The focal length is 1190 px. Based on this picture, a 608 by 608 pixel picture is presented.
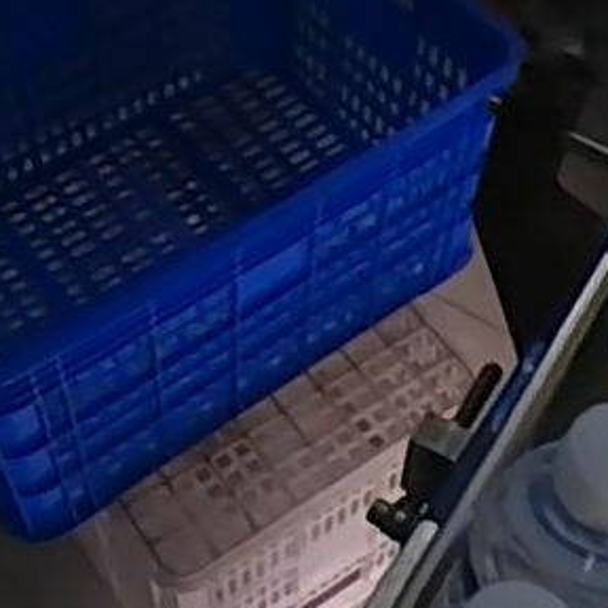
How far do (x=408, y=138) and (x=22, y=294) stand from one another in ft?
1.68

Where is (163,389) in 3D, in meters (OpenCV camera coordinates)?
(-0.129, 0.078, 1.088)

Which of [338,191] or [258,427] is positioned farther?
[258,427]

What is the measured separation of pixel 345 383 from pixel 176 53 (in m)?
0.45

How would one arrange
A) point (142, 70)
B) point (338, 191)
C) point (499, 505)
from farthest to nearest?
point (142, 70) → point (338, 191) → point (499, 505)

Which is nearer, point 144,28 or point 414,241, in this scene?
point 414,241

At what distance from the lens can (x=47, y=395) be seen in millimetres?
956

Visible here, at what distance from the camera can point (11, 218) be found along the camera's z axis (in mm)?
1348

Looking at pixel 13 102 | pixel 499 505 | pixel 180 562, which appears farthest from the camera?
pixel 13 102

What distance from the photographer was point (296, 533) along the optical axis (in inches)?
45.98

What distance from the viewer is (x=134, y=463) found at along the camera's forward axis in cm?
115.2

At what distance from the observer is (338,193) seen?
1.02 meters

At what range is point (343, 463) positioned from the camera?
118.7cm

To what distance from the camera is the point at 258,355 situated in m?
1.16

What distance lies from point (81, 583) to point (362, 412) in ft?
1.55

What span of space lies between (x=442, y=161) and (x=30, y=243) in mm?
509

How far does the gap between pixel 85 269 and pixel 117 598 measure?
40.9cm

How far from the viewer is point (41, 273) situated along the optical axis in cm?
131.8

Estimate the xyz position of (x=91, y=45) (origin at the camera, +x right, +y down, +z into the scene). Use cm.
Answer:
(-22.8, -27.8, 127.0)

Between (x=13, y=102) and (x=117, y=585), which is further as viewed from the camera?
(x=117, y=585)

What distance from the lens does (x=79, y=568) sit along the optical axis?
147.2 centimetres

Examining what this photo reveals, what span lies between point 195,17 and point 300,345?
42.3 centimetres

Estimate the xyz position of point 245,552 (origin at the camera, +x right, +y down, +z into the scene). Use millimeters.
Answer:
(-55, 236, 1135)
